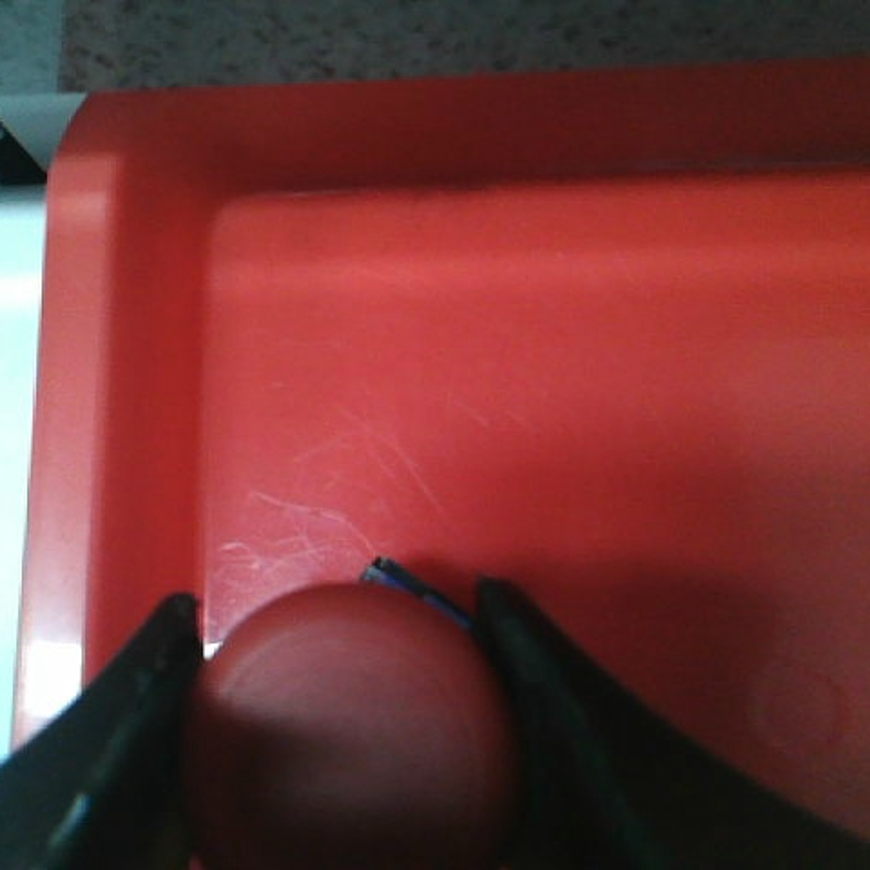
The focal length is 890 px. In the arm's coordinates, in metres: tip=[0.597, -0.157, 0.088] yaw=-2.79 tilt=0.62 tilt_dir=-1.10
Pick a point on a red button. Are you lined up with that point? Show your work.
Red button: pixel (356, 727)
Spot straight below the gripper: (354, 658)
Gap right in the picture ≈ 0.003 m
Gap up in the picture ≈ -0.006 m
Picture right, in the arm's axes = (cos(yaw), sin(yaw)) = (cos(-2.79), sin(-2.79)) = (-0.939, -0.344)
Picture up, in the arm's axes = (-sin(yaw), cos(yaw)) = (0.344, -0.939)
Move = gap right × picture right + gap up × picture up = 0.003 × (-0.939, -0.344) + (-0.006) × (0.344, -0.939) = (-0.005, 0.005) m
Goal = tip + move = (0.597, -0.157) + (-0.005, 0.005) = (0.592, -0.152) m
Length of the move = √((-0.005)² + 0.005²) = 0.007 m
Lined up (within 0.02 m)? 0.007 < 0.02, so yes
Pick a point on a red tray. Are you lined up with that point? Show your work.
Red tray: pixel (626, 345)
Spot straight below the gripper: (354, 658)
Gap right in the picture ≈ 0.053 m
Gap up in the picture ≈ 0.061 m
Picture right, in the arm's axes = (cos(yaw), sin(yaw)) = (cos(-2.79), sin(-2.79)) = (-0.939, -0.344)
Picture up, in the arm's axes = (-sin(yaw), cos(yaw)) = (0.344, -0.939)
Move = gap right × picture right + gap up × picture up = 0.053 × (-0.939, -0.344) + 0.061 × (0.344, -0.939) = (-0.029, -0.076) m
Goal = tip + move = (0.597, -0.157) + (-0.029, -0.076) = (0.568, -0.233) m
Length of the move = √((-0.029)² + (-0.076)²) = 0.081 m
Lined up (within 0.02 m)? 0.081 ≥ 0.02, so no
